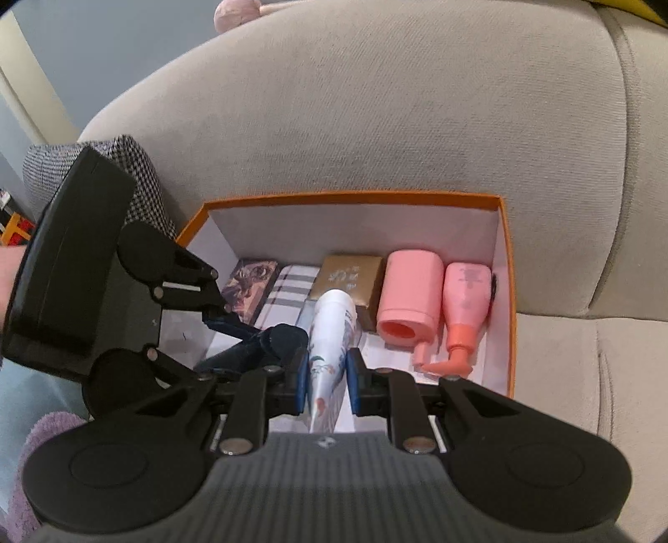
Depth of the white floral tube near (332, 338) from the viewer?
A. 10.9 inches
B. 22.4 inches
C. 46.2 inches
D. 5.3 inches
D
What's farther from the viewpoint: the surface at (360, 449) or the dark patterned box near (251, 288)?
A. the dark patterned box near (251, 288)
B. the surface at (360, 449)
A
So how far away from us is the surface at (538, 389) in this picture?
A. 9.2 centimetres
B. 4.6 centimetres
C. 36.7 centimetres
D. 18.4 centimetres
D
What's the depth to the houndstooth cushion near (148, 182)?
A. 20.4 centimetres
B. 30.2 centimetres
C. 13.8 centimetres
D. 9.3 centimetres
B
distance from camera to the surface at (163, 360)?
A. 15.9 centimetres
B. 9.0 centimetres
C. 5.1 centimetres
A
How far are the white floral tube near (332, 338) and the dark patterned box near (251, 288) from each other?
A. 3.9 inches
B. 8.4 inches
B
